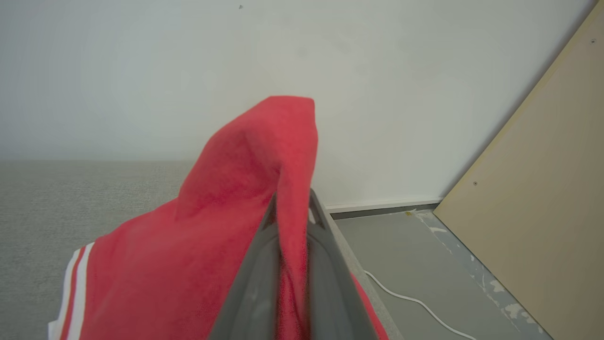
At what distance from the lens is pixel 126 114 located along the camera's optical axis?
0.40 meters

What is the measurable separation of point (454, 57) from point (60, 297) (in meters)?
0.77

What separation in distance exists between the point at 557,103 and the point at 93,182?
3.381 ft

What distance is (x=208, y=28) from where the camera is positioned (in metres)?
0.37

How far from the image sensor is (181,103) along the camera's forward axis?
1.376 feet

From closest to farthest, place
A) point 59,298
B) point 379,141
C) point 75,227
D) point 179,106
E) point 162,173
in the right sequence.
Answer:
point 59,298, point 75,227, point 162,173, point 179,106, point 379,141

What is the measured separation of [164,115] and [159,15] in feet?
0.51

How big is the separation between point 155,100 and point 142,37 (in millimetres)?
96

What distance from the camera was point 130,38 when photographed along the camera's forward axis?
34.4 cm

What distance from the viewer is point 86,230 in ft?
0.69

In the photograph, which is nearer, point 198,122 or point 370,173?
point 198,122

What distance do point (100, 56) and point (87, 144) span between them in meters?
0.16

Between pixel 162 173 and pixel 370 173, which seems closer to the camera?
pixel 162 173

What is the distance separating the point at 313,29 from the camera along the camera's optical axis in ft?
1.36

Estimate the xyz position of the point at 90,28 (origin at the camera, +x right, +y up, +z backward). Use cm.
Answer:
(-31.1, 23.5, -32.1)

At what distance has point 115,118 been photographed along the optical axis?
0.40 metres

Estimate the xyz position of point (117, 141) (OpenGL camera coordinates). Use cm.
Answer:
(-34.0, 8.6, -41.8)

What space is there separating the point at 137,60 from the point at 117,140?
0.15 metres

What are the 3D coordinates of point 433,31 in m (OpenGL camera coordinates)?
(0.281, 0.335, -0.484)

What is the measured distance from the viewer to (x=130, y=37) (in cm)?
34.3

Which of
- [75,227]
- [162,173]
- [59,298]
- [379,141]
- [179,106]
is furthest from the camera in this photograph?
[379,141]

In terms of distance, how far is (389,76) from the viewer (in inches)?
20.38
